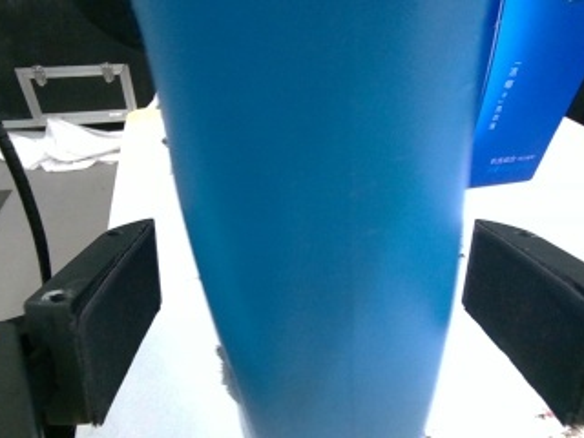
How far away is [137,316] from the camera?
0.090 meters

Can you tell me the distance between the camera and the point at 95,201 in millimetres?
1509

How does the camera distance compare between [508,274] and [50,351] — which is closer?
[50,351]

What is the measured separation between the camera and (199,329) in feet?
0.775

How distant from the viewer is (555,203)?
35.7 centimetres

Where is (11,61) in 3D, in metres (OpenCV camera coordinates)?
(-1.214, -0.685, 1.653)

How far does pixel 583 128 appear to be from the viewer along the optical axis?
1.627 feet

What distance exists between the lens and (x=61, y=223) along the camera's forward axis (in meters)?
1.399

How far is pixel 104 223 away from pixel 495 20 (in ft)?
4.581

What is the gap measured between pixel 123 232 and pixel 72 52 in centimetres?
195.8

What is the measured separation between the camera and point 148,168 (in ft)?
1.263

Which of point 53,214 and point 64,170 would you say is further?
point 64,170

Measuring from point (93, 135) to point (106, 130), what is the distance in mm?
142

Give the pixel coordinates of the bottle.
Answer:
(318, 208)

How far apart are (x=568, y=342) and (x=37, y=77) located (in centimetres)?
209.9

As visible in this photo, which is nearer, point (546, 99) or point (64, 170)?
point (546, 99)

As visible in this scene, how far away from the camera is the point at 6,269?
1224mm

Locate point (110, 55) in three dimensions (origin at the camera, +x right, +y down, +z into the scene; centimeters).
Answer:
(-79.8, -71.8, 169.8)
